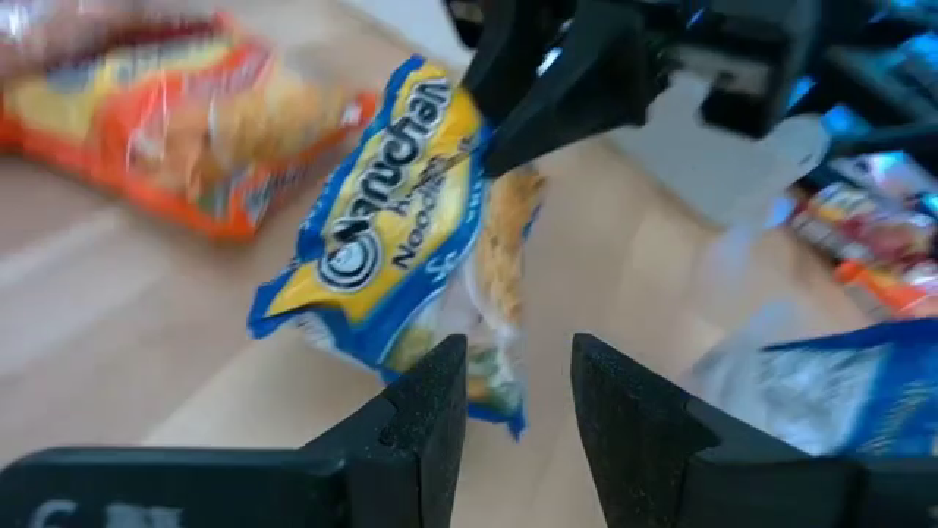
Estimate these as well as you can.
From the viewpoint of someone looking out from the camera, is the orange-and-yellow packet at x=183, y=122 on their right or left? Answer in JSON.
Answer:
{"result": "left"}
Counting items across the picture from one side, which side, left or right, should you count from for the blue-and-yellow noodle packet at x=402, y=273 to be counted after the orange-and-yellow packet at x=183, y=122? Answer in JSON.
Answer:
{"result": "left"}
